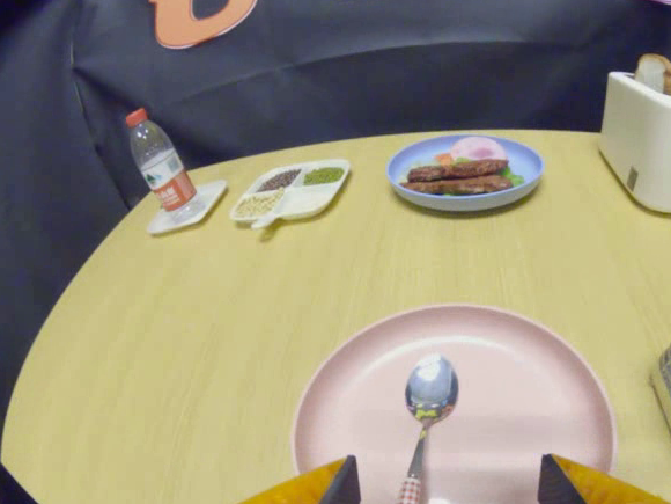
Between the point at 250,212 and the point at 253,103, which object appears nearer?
the point at 250,212

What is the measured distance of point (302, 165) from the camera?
58.8 centimetres

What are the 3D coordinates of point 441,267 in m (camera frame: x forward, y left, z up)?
(0.342, -0.099, -0.016)

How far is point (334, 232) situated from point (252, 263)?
0.104 m

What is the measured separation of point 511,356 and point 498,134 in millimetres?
509

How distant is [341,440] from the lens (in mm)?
219

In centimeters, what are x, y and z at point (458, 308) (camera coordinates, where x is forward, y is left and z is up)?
(25.6, -8.9, -4.7)

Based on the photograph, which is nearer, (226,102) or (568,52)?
(568,52)

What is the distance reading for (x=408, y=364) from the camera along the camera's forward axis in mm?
255

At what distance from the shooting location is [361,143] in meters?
0.674

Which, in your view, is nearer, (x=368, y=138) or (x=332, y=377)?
(x=332, y=377)

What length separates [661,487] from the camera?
11.3 centimetres

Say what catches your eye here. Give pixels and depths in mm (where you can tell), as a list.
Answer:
- white toaster [670, 143]: 259 mm
- spoon [420, 440]: 199 mm
- water bottle [160, 168]
- pink plate [533, 388]: 207 mm

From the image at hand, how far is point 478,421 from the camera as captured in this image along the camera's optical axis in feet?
0.664

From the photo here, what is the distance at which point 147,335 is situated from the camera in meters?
0.382

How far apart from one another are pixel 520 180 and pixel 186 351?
17.44 inches

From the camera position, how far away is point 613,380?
0.628ft

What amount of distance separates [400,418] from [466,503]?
0.079m
